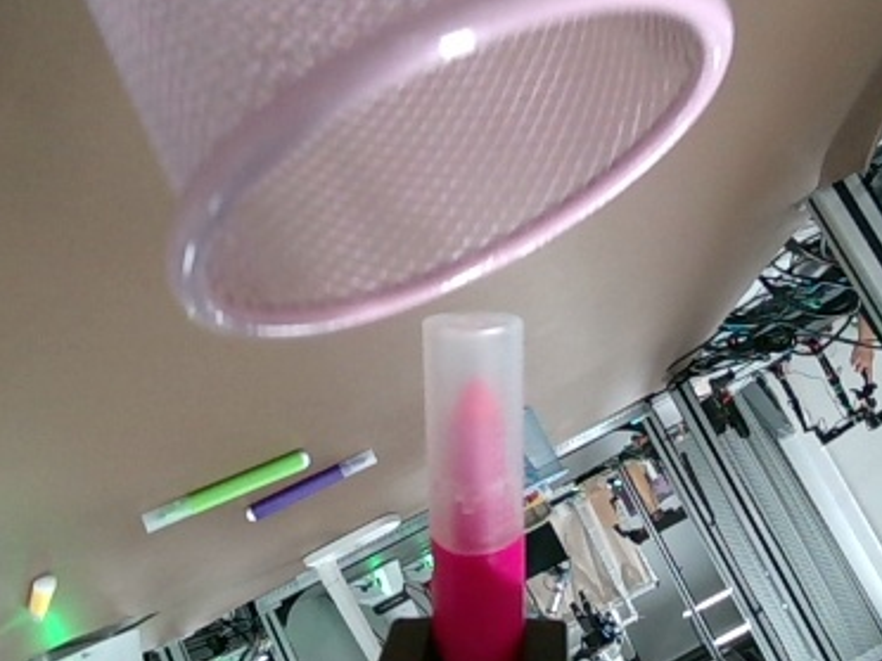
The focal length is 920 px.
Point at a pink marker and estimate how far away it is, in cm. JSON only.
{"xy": [475, 403], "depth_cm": 13.2}
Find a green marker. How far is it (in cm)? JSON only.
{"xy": [254, 479], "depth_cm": 72.5}
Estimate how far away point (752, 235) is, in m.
0.847
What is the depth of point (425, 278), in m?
0.176
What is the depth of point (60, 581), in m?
0.764
